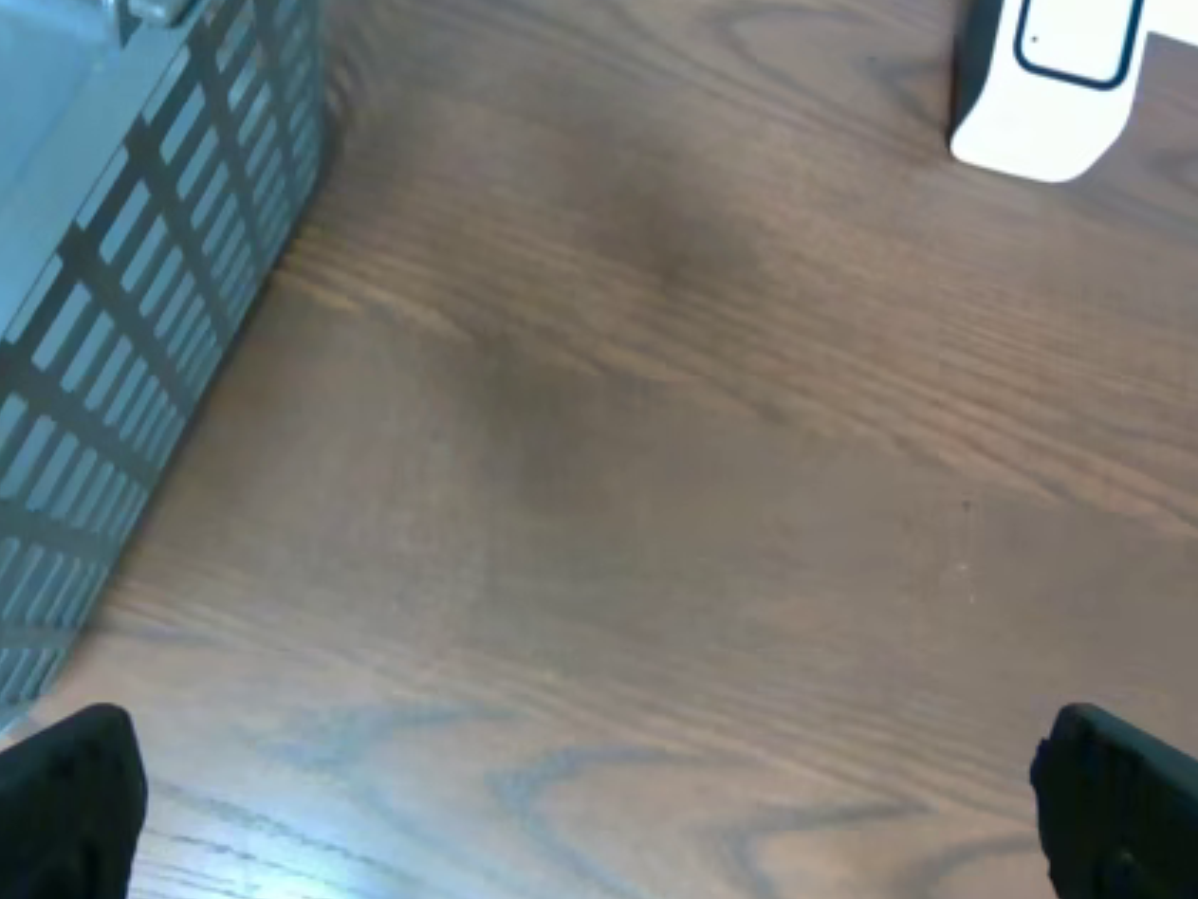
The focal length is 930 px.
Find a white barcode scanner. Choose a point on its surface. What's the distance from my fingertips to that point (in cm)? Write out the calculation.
Where the fingertips would meet: pixel (570, 759), depth ≈ 9.5 cm
White barcode scanner: pixel (1051, 38), depth ≈ 52.8 cm
Forward = object depth − fingertip depth = 52.8 − 9.5 = 43.3 cm
Right of the fingertips ≈ 27.2 cm
Down from the fingertips ≈ -26.0 cm
Straight-line distance = √(forward² + right² + down²) = √(43.3² + 27.2² + (-26.0)²) = 57.4 cm
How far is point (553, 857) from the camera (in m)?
0.447
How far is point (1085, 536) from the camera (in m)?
0.529
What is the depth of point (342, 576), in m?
0.468
